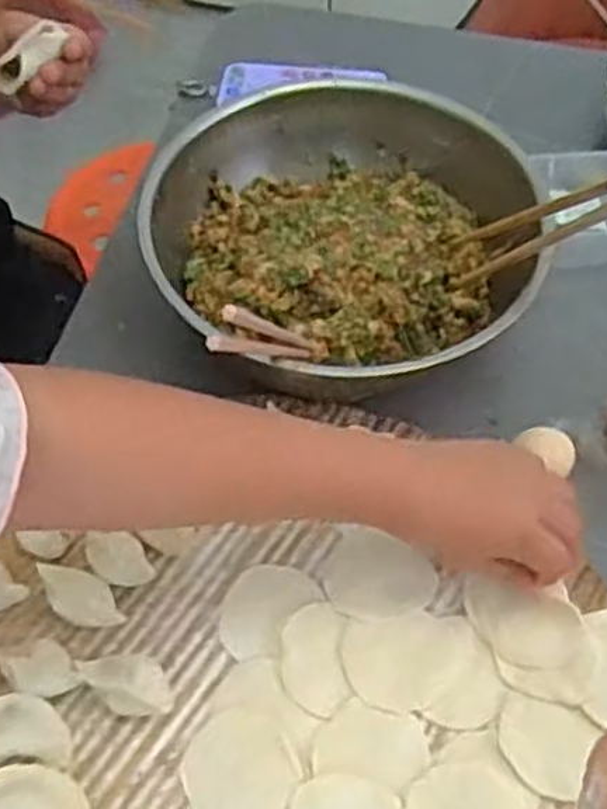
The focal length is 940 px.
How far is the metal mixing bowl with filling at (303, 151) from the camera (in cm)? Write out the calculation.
Edges: (139, 248), (552, 248)
Physical span ≈ 28.7 cm
Span in pixels = 552 - 139 = 413 px
Depth = focal length × physical span / span in pixels = 940 × 28.7 / 413 = 65.3 cm
